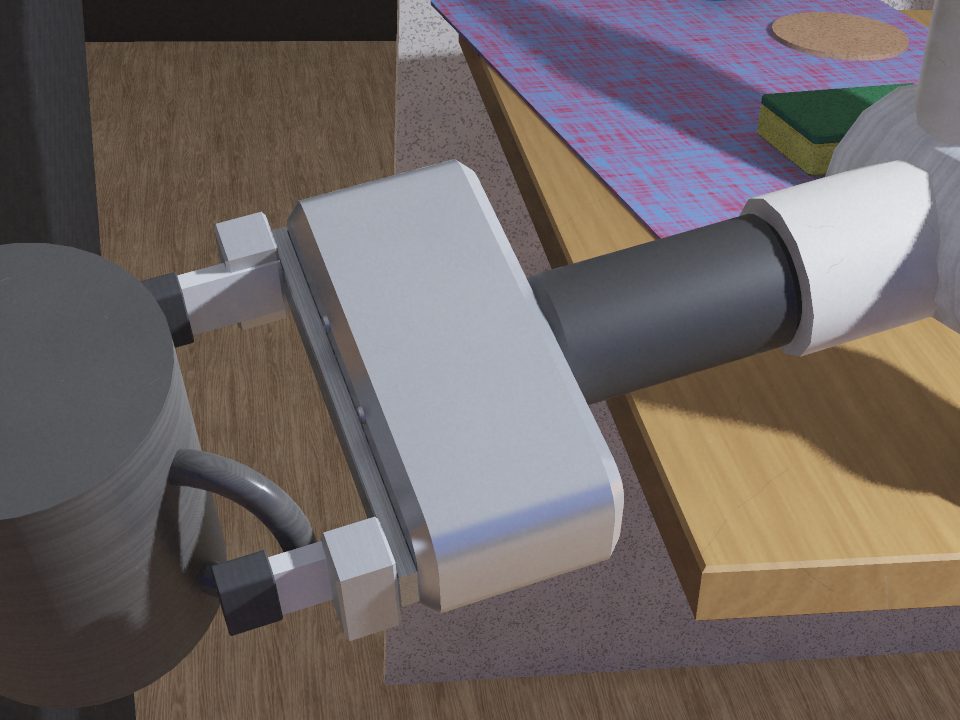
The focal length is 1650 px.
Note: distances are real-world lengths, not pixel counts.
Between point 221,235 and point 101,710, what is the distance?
0.78m

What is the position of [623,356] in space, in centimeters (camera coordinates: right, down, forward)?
(4.2, -0.1, 47.8)

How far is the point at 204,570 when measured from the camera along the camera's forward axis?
0.48 m

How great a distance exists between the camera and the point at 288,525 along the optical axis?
43.9cm

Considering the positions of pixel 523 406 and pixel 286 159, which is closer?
pixel 523 406

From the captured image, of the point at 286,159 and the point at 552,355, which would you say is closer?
the point at 552,355

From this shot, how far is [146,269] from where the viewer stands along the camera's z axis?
115.85 inches

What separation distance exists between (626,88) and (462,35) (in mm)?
150

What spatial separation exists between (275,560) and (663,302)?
135 millimetres

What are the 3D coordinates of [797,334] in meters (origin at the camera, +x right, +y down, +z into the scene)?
(0.097, -0.008, 0.503)

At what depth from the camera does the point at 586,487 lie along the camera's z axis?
1.444 feet

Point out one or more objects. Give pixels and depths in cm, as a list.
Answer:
- coaster (840, 36): 121.5 cm

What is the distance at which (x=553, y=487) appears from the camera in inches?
17.27

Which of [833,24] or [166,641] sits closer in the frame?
[166,641]

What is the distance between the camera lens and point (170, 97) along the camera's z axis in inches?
145.41

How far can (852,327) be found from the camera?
0.50m

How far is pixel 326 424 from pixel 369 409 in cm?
206.9

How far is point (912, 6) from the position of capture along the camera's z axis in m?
1.66
